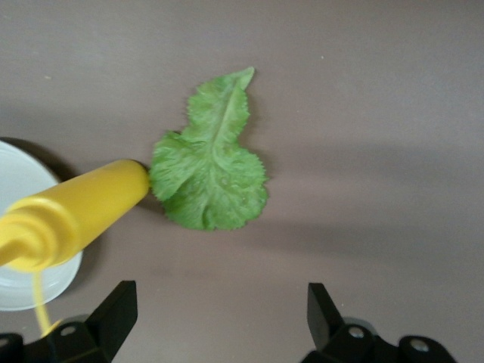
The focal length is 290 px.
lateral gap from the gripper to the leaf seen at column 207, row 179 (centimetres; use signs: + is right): -2.4
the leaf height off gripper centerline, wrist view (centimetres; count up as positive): 4.7
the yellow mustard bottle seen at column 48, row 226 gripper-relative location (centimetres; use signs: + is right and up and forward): -10.1, 3.5, 0.6
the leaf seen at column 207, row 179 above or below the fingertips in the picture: above
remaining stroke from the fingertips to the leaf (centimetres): 13.7
